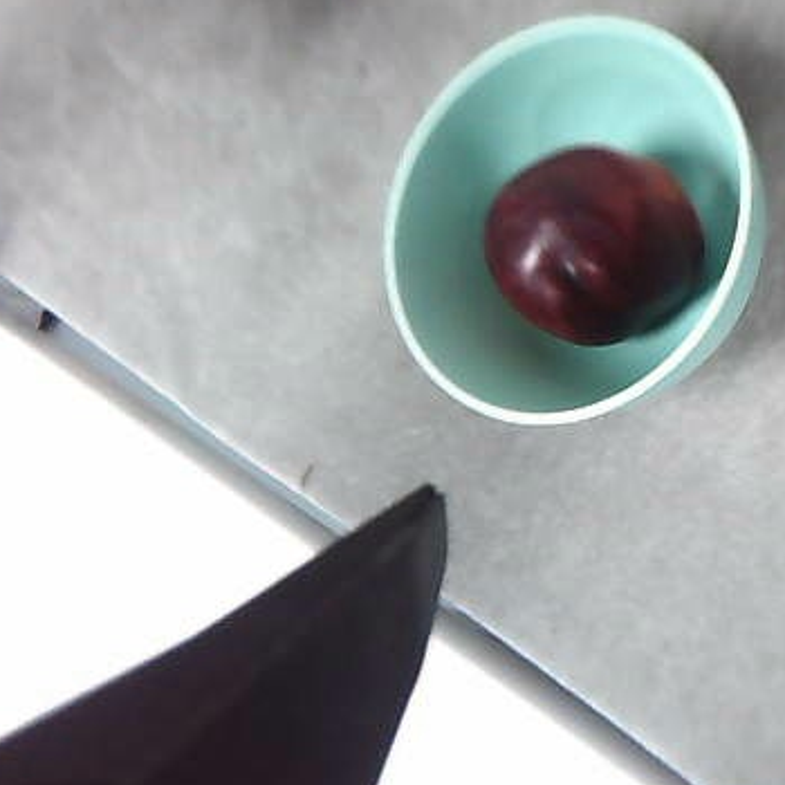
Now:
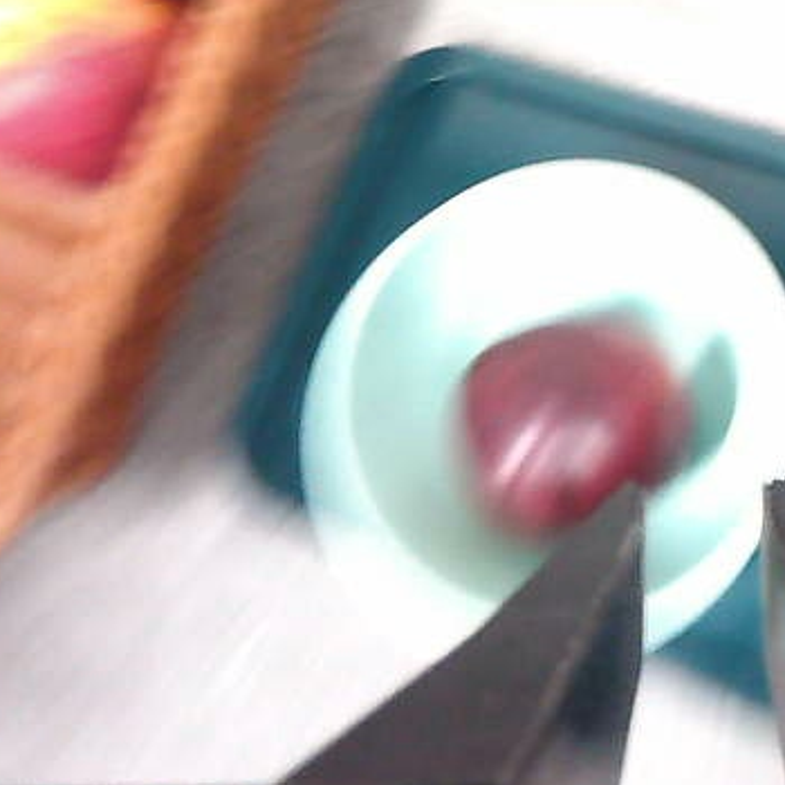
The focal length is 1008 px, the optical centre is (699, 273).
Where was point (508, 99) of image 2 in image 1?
out of view
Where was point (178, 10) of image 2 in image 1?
out of view
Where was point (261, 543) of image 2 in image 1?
out of view
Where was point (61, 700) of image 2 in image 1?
[433, 22]
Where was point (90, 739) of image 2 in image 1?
[455, 45]
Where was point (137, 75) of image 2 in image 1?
out of view
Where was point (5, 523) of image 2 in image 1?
out of view
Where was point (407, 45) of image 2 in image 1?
out of view
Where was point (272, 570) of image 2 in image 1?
out of view
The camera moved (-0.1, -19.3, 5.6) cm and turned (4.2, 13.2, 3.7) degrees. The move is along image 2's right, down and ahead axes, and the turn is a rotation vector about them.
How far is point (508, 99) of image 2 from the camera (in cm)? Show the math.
In image 1: out of view, so can't triangulate
Depth ~ 33.2 cm
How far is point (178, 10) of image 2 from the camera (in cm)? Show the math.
In image 1: out of view, so can't triangulate
Depth ~ 31.3 cm
